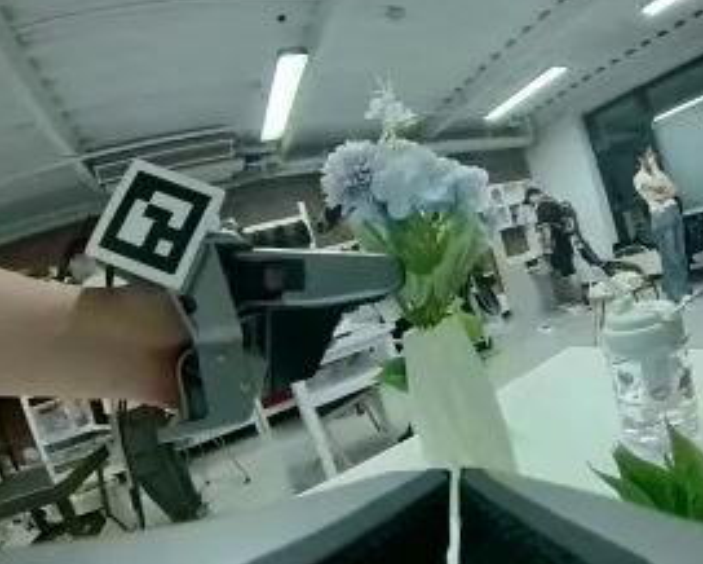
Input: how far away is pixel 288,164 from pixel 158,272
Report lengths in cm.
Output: 434 centimetres
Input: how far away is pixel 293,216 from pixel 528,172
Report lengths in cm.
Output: 334 centimetres
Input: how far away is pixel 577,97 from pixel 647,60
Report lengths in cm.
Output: 108 centimetres
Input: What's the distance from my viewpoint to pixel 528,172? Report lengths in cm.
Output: 509 centimetres
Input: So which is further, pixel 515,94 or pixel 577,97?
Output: pixel 577,97
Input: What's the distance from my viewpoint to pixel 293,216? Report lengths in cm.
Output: 427 centimetres
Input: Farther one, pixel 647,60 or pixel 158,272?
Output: pixel 647,60
